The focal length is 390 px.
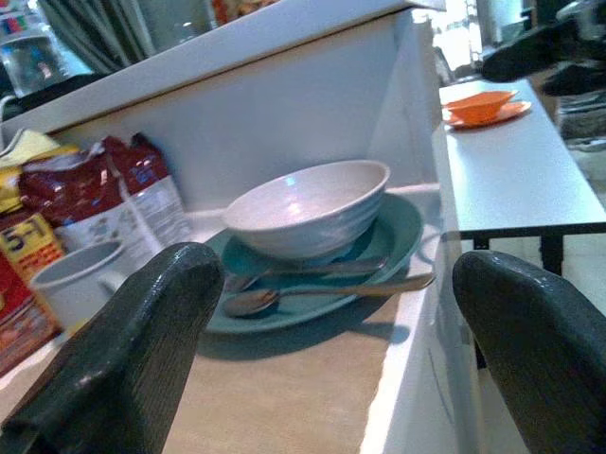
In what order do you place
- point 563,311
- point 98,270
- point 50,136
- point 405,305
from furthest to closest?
1. point 50,136
2. point 98,270
3. point 405,305
4. point 563,311

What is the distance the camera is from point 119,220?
45.5 cm

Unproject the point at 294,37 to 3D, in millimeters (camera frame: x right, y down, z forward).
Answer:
(-11, -180, 365)

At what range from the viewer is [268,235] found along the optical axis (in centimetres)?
30.3

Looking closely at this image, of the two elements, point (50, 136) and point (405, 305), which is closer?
point (405, 305)

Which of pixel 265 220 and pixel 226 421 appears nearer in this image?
pixel 226 421

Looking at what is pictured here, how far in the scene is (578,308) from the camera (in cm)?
6.4

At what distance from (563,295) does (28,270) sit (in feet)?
1.509

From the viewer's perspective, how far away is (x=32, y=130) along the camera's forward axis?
1.883 ft

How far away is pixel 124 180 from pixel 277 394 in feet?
1.154

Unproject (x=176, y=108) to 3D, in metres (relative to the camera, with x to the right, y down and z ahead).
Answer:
(-0.165, -0.152, 0.493)

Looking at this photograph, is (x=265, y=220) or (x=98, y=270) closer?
(x=98, y=270)

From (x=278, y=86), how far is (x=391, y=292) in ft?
0.923

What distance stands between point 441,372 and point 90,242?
1.272 feet

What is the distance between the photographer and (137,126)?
532mm

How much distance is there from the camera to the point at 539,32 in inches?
9.36

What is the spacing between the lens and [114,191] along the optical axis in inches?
17.98

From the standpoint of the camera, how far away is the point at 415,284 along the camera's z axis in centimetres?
22.6

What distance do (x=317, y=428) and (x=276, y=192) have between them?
0.261 metres

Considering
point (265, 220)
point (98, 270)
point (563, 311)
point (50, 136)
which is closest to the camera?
point (563, 311)

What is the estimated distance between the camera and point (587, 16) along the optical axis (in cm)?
21.9

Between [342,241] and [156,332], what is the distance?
0.259 meters

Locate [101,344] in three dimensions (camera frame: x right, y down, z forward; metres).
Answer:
(-0.032, 0.019, 0.061)
